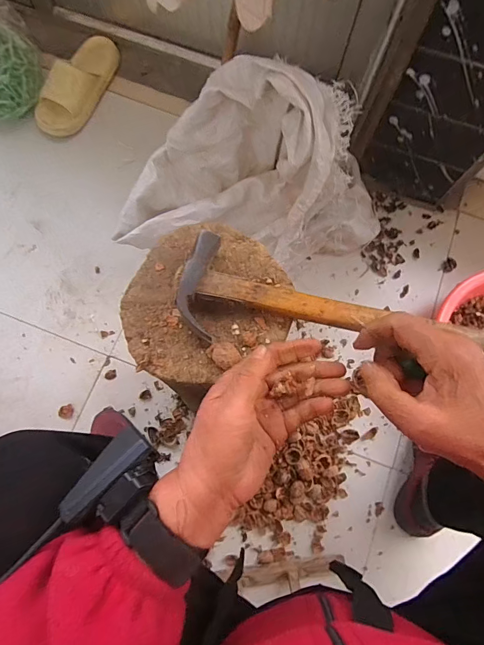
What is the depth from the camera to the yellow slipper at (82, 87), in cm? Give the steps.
Opposite edges: (103, 36), (46, 134)
Actual size across the view ≈ 27.3 cm
Size in the image = √((103 - 46)² + (134 - 36)²) = 113 px
Focal length ≈ 380 px
Depth = focal length · actual size / size in the image = 380 · 27.3 / 113 = 91.8 cm
